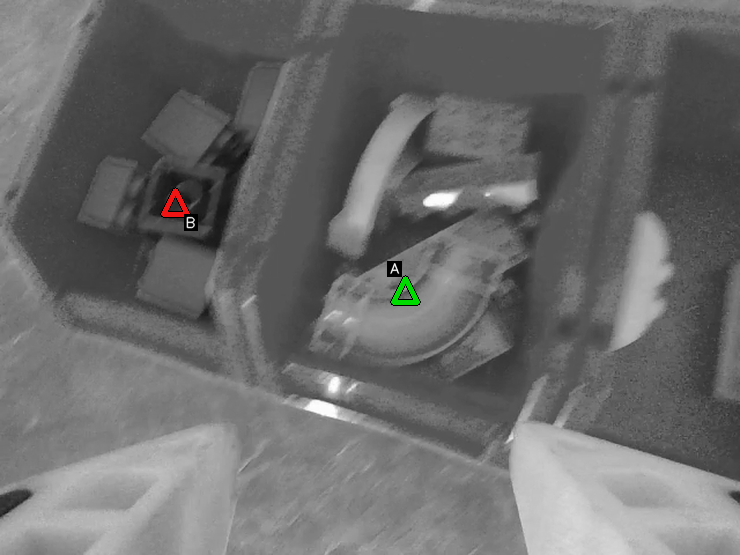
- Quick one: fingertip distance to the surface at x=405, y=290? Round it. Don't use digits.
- Eleven centimetres
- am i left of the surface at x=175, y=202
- No
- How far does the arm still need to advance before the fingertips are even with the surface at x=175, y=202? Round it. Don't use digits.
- Fourteen centimetres
